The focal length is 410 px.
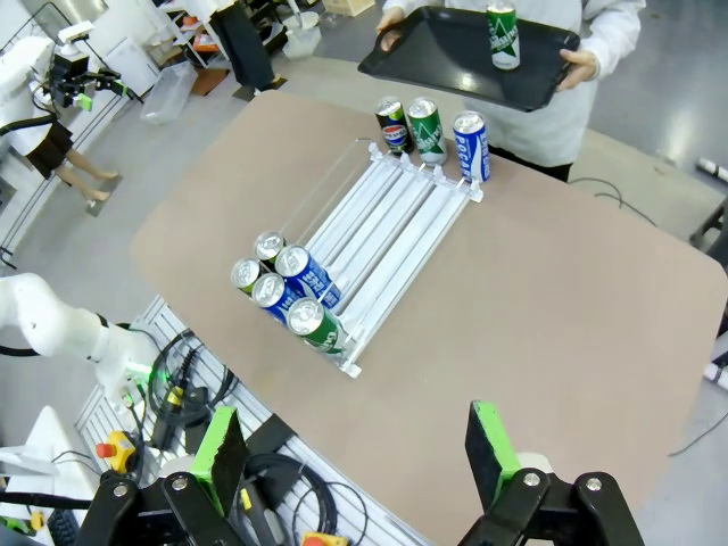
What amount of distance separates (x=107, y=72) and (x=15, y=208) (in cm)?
389.8

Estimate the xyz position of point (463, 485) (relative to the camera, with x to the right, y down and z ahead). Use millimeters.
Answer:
(135, 275, 512)

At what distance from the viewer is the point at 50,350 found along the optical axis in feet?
2.016

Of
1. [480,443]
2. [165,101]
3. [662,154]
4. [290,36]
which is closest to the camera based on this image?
[480,443]

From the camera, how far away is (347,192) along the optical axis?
78.0 centimetres

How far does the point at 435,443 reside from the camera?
0.549 m

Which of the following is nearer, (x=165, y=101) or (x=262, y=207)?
(x=262, y=207)

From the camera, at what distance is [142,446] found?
82.3 centimetres

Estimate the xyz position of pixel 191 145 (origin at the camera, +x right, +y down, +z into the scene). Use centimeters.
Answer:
(-122.5, -98.8, 265.4)

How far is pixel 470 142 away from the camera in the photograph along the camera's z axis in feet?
2.022

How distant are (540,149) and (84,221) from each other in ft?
10.818

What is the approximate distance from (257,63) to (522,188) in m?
2.308

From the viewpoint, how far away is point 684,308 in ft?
1.647

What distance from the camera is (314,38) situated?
2684mm

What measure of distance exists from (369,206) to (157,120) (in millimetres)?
2907

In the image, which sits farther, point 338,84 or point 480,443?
point 338,84

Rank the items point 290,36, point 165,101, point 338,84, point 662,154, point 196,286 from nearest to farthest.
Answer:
1. point 196,286
2. point 662,154
3. point 338,84
4. point 290,36
5. point 165,101

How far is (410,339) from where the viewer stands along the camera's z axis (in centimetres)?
62.7

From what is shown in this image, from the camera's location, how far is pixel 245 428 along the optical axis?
804 mm

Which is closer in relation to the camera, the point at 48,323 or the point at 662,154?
the point at 48,323

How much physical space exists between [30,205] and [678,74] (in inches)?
215.89

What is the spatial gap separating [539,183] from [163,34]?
4.207 m

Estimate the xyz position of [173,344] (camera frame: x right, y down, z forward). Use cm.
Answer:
(-46.7, 14.5, 93.4)
